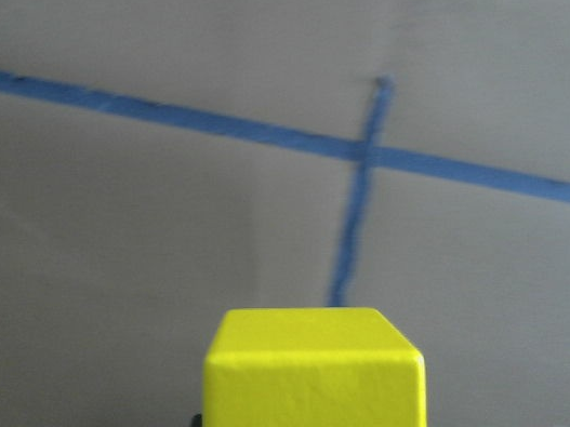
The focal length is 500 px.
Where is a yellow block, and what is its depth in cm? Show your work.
Position in the image: (282, 367)
Edges: (204, 367), (423, 367)
Span in pixels = 423 - 204 = 219 px
True span ≈ 4.9 cm
Depth = focal length × true span / span in pixels = 500 × 4.9 / 219 = 11.2 cm
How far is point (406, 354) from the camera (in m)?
0.11
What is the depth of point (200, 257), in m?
0.22
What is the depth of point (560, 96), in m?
0.23
